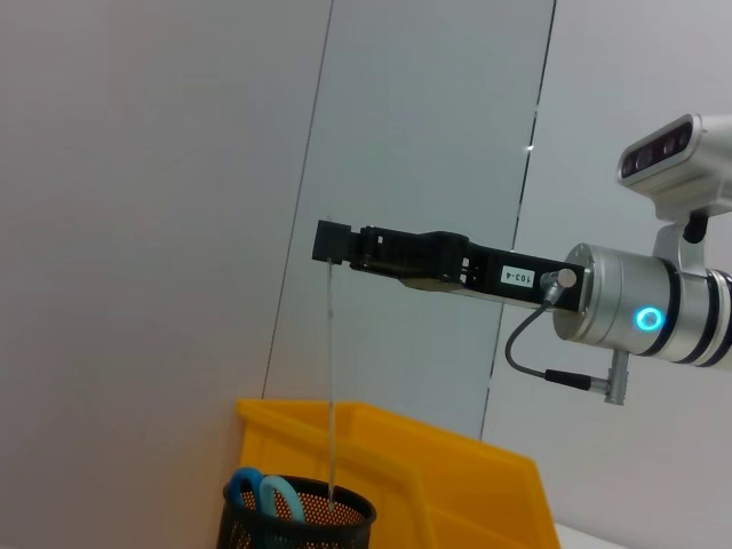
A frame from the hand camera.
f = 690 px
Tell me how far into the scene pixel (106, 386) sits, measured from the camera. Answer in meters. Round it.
0.46 m

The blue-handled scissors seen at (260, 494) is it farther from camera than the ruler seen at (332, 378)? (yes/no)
No

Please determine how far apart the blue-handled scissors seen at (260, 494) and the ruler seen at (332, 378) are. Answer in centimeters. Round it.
29 cm

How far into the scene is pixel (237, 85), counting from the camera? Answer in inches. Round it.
20 in

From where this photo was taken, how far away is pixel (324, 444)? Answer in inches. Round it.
19 in

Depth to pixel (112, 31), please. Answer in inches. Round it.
17 in

